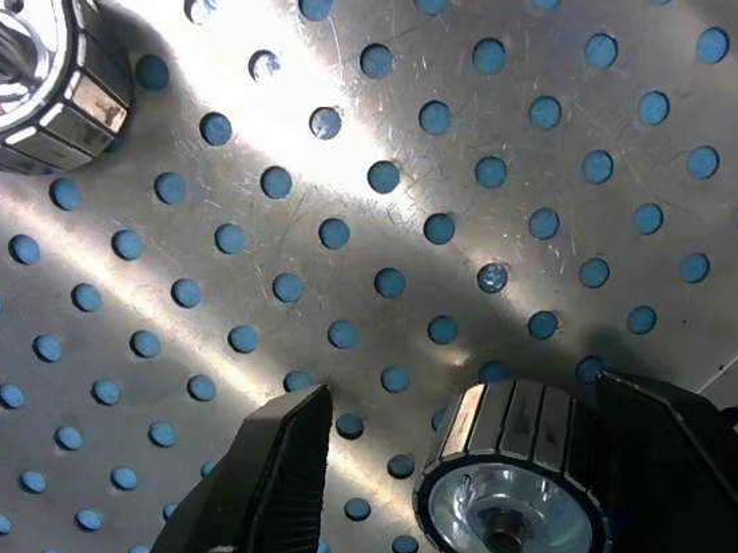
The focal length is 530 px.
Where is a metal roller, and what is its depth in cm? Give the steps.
Position in the image: (511, 488)
Opposite edges: (414, 488), (606, 480)
Apparent span = √((606 − 414)² + (488 − 480)²) = 192 px
Actual span ≈ 3.6 cm
Distance = focal length × actual span ÷ apparent span = 530 × 3.6 ÷ 192 = 9.9 cm
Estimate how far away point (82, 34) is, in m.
0.085
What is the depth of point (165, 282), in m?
0.117
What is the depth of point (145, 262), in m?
0.115
